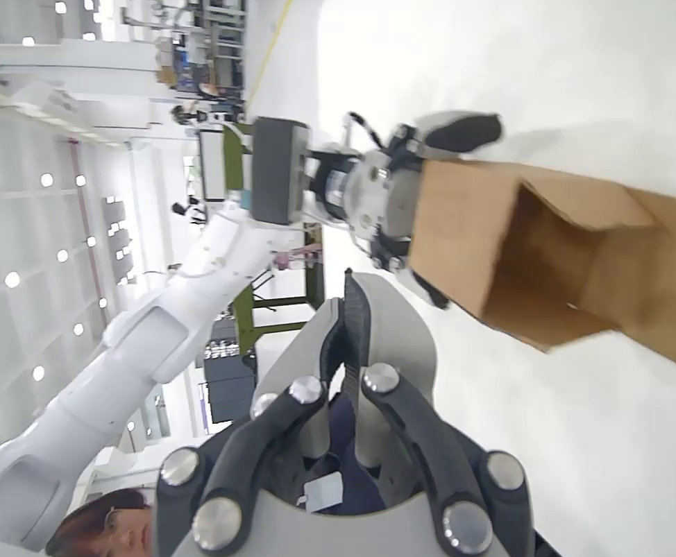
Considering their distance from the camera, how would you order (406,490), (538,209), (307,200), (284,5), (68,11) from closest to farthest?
(406,490) < (538,209) < (307,200) < (284,5) < (68,11)

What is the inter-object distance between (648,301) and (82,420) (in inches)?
22.33

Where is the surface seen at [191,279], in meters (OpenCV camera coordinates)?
(-0.184, 0.002, 0.416)

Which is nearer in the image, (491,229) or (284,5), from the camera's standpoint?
(491,229)

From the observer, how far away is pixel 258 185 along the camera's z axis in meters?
0.222

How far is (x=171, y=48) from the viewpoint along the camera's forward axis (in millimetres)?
4943

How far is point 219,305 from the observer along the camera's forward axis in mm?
437

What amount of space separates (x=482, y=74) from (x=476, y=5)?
0.183 ft

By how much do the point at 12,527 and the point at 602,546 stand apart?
0.575 meters

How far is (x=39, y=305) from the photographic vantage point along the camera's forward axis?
5359 mm

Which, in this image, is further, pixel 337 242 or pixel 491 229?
pixel 337 242

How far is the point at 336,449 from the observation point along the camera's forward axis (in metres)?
0.802

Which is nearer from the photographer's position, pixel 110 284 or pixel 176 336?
pixel 176 336

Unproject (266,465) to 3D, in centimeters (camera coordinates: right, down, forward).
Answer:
(-1.5, 3.9, 6.7)

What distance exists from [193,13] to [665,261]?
5.944 m

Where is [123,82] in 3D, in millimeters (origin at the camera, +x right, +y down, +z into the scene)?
(-3351, -3038, 5180)

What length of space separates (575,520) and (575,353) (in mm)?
131

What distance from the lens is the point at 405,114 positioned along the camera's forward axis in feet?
1.238

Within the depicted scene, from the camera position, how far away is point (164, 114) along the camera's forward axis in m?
6.046

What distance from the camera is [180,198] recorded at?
6379 mm

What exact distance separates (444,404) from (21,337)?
22.076 feet

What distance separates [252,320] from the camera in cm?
108.4

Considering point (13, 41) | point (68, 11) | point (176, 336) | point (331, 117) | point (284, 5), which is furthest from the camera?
point (68, 11)
